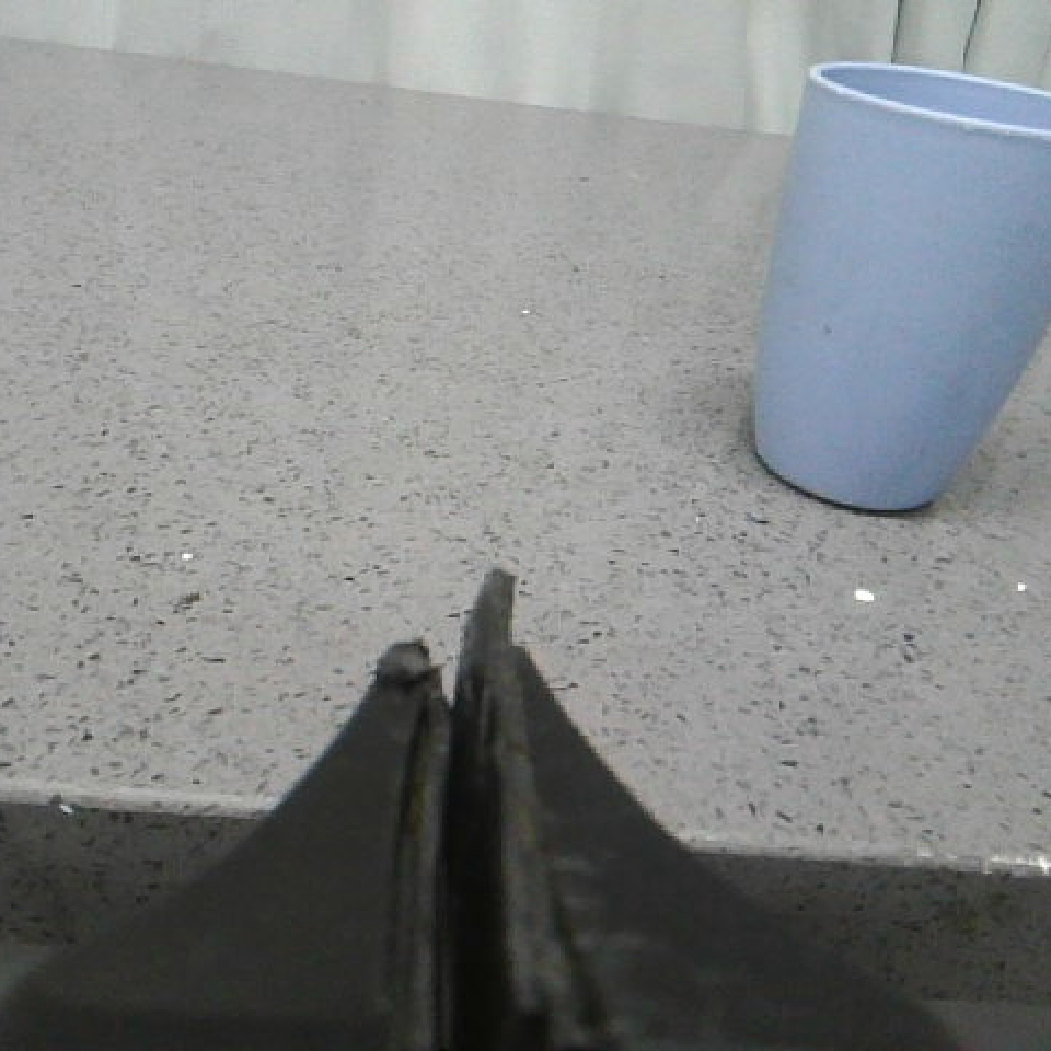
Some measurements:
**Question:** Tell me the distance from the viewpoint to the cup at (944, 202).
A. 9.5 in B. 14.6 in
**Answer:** A.

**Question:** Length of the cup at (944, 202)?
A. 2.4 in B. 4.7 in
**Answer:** B.

